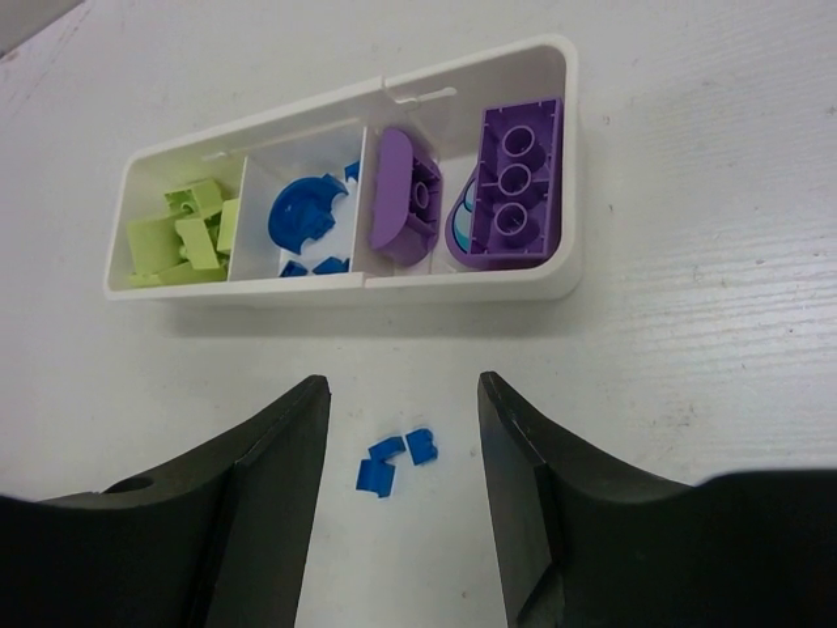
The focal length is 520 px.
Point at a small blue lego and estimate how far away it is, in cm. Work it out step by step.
Position in the image: (420, 441)
Opposite edges: (416, 429), (427, 461)
Size in the image = sqrt((427 - 416)^2 + (461 - 429)^2) = 34 px
Real size ≈ 1.6 cm
Depth = focal length * real size / size in the image = 520 * 1.6 / 34 = 24.5 cm
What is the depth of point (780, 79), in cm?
21.0
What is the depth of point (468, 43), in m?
0.291
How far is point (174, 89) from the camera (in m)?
0.431
